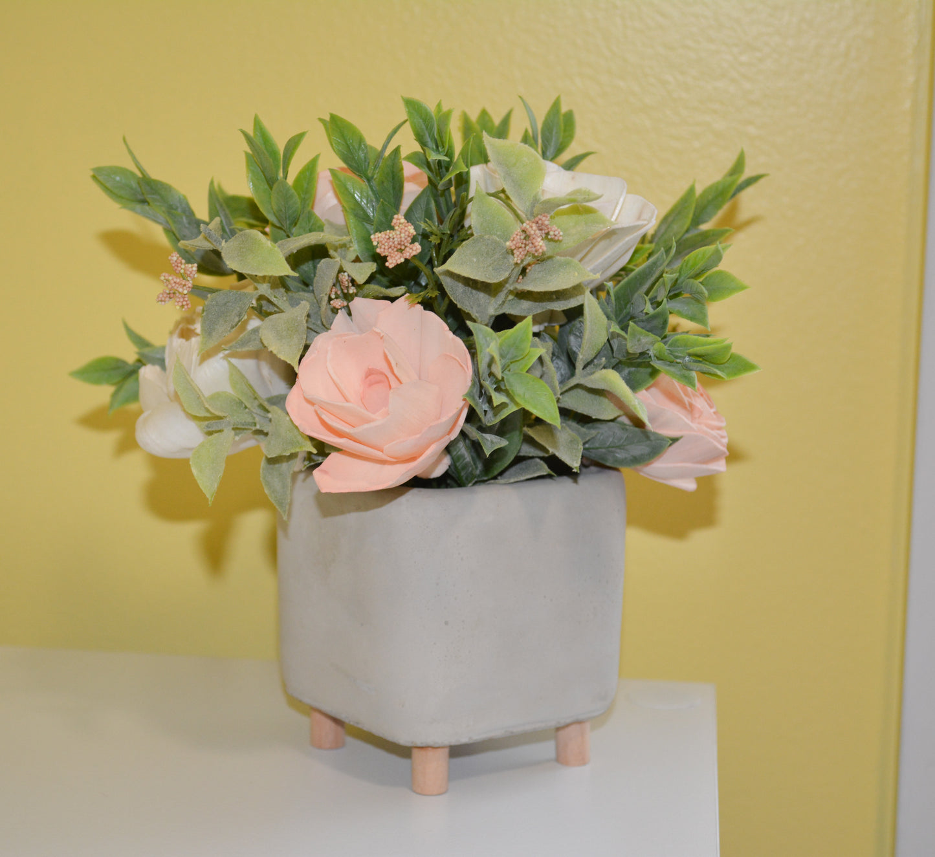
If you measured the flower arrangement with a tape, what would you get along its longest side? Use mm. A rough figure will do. The longest side of the flower arrangement is approximately 241 mm.
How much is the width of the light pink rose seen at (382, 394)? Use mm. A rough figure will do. A gripper closing on the light pink rose seen at (382, 394) needs an opening of about 66 mm.
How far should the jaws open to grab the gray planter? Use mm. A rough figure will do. To grasp the gray planter, the gripper must open about 94 mm.
